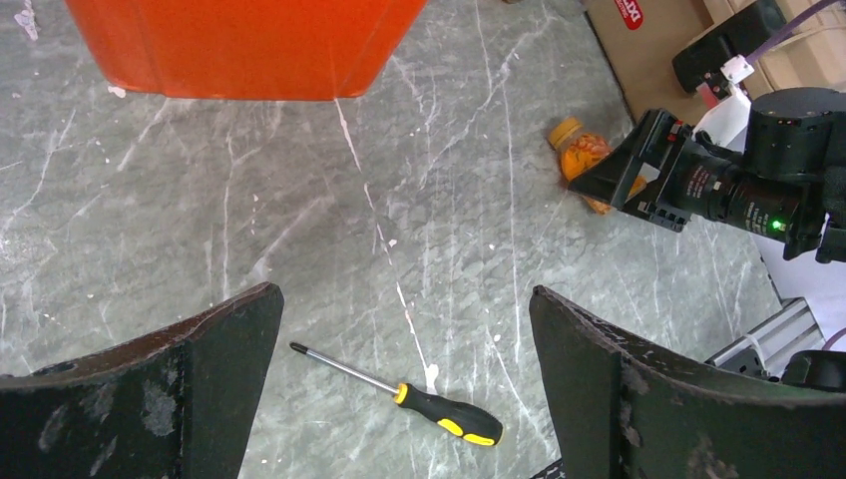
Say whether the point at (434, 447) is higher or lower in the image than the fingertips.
The point at (434, 447) is lower in the image.

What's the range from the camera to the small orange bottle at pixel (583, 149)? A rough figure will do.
505 millimetres or so.

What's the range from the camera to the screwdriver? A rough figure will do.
367 millimetres or so.

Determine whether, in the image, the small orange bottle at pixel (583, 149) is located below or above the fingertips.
The small orange bottle at pixel (583, 149) appears above the fingertips in the image.

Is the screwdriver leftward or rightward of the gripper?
Easy: right.

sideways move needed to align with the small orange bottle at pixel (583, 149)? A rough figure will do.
Maybe 193 millimetres to the right.

